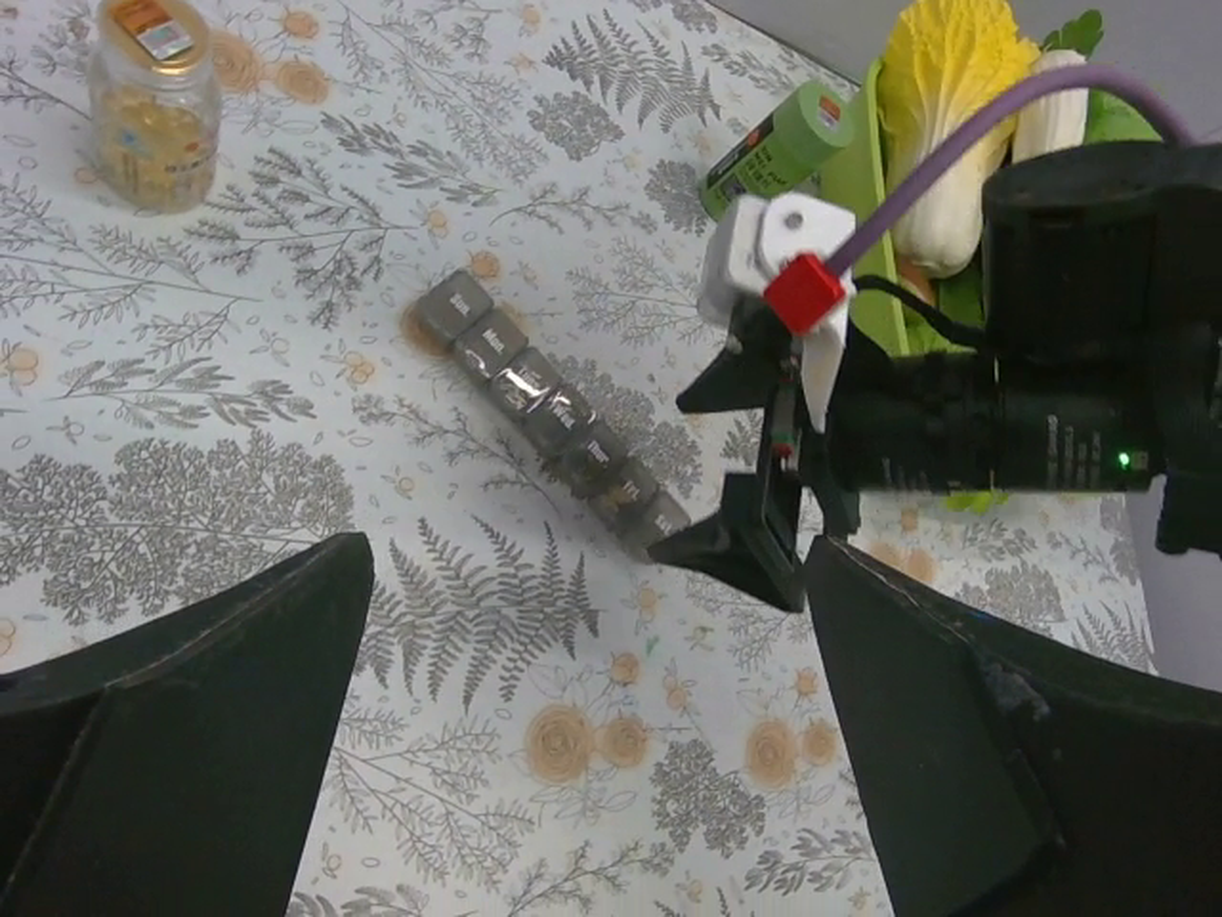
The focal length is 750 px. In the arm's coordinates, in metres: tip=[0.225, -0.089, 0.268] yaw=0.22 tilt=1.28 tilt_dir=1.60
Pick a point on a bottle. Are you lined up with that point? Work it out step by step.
Bottle: pixel (155, 90)
Where the gripper would land if lowered vertically: (318, 656)
Gap right in the picture ≈ -0.109 m
Gap up in the picture ≈ 0.211 m
Picture right, in the arm's axes = (cos(yaw), sin(yaw)) = (cos(0.22), sin(0.22)) = (0.976, 0.218)
Picture up, in the arm's axes = (-sin(yaw), cos(yaw)) = (-0.218, 0.976)
Move = gap right * picture right + gap up * picture up = -0.109 * (0.976, 0.218) + 0.211 * (-0.218, 0.976) = (-0.152, 0.182) m
Goal = tip + move = (0.225, -0.089) + (-0.152, 0.182) = (0.073, 0.093) m
Distance to move = sqrt((-0.152)^2 + 0.182^2) = 0.237 m
Lined up (within 0.02 m)? 0.237 >= 0.02, so no
